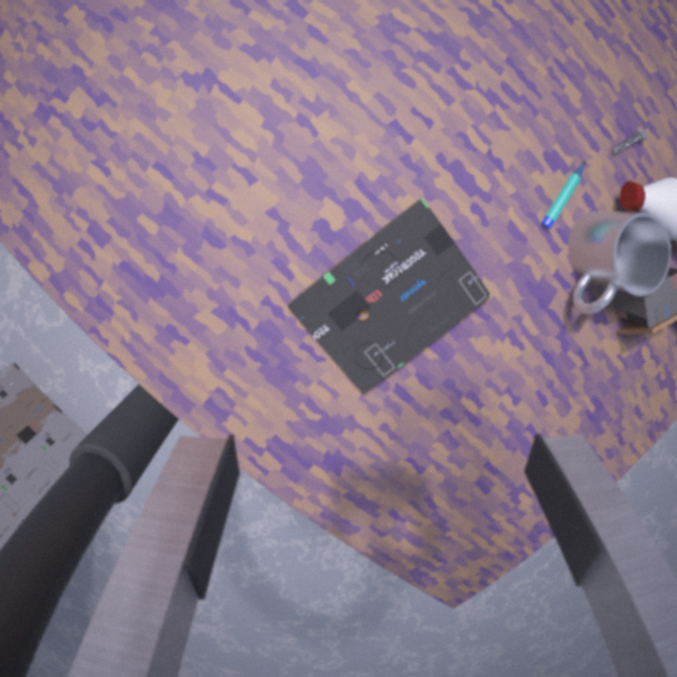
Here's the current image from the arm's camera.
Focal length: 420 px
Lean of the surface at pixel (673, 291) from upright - 90°
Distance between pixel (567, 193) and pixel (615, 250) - 8.8 cm
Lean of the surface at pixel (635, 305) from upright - 0°
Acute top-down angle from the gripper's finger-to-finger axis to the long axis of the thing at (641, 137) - 33°
